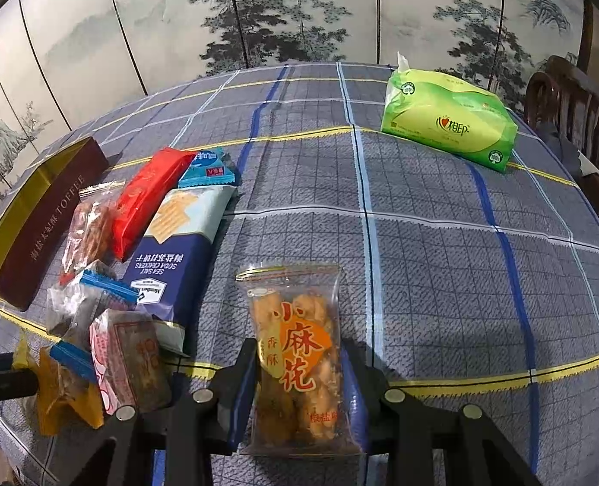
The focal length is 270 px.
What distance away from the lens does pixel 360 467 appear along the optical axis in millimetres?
84

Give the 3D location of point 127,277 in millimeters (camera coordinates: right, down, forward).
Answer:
(-110, 19, 143)

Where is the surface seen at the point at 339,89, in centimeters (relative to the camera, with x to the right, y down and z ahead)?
(5.7, -22.3, 33.5)

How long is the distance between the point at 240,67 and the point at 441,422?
1.093 meters

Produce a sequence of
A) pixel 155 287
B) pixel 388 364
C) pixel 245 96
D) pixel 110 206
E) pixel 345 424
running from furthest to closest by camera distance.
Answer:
pixel 245 96
pixel 110 206
pixel 155 287
pixel 388 364
pixel 345 424

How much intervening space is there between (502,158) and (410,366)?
216 mm

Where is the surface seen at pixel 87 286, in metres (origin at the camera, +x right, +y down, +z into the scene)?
(-0.127, 0.022, 0.119)

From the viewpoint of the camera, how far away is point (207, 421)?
0.205 feet

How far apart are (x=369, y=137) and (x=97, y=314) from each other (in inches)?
9.86

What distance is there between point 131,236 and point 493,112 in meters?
0.330

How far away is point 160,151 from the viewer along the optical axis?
221 mm

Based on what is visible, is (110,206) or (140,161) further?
(140,161)

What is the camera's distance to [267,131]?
0.261 metres

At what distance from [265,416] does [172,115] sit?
0.421 metres

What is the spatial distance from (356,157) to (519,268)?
15.8cm

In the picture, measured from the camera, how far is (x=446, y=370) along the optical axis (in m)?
0.108

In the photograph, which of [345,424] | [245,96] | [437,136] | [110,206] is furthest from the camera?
[245,96]

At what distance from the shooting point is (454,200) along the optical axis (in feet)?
0.586

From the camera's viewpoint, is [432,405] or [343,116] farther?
[343,116]

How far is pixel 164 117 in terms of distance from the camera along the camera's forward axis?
35.4 centimetres

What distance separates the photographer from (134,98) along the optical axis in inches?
35.68

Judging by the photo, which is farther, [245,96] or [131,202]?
[245,96]

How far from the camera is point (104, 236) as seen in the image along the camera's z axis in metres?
0.172
